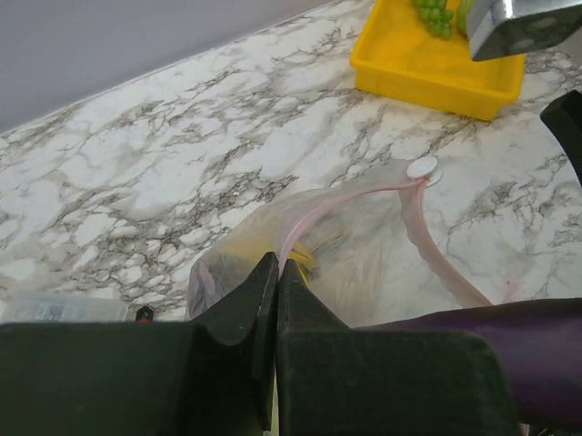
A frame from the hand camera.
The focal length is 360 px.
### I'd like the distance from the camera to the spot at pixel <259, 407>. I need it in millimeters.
Close to 73 mm.

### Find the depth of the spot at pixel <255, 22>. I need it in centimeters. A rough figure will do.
About 67 cm.

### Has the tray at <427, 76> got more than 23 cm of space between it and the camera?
yes

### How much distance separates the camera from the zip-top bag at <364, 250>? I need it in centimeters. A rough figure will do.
It's 46 cm away.

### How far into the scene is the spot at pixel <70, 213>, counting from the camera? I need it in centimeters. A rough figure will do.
50 cm from the camera.

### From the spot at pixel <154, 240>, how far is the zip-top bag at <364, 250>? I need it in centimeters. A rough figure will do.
Around 28 cm, point to point.

